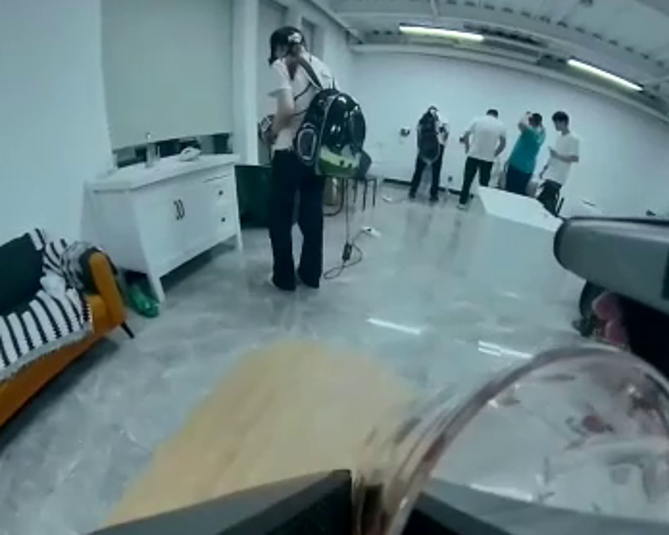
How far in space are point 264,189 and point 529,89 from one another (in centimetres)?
461.8

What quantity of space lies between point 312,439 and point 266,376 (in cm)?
21.9

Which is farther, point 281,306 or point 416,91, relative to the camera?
point 416,91

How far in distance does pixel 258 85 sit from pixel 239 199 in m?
1.425

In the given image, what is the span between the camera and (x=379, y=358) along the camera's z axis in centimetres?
139.4

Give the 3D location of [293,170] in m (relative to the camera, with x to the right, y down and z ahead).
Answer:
(-0.242, -0.576, 1.714)

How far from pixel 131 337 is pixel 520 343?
7.584ft

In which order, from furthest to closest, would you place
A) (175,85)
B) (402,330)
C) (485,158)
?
(485,158) > (175,85) > (402,330)

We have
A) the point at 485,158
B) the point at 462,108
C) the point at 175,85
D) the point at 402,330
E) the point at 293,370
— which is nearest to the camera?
the point at 293,370

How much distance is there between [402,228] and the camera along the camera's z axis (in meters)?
3.263

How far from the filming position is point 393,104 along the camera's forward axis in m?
5.016

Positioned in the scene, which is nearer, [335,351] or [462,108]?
[335,351]

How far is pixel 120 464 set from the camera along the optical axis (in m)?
0.798

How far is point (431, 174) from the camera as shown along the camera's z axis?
15.239 feet

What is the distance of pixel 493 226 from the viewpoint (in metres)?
1.988

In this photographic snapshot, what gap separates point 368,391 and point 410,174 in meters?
5.351

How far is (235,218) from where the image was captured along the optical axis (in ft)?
7.994

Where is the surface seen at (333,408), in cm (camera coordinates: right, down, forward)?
(-0.4, 32.6, 61.7)

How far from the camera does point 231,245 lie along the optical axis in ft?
8.625

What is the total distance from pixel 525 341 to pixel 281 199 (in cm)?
174.1

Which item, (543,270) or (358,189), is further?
(358,189)

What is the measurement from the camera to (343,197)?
3.971 metres

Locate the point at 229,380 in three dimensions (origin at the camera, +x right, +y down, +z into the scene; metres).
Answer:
(-0.271, 0.279, 0.679)
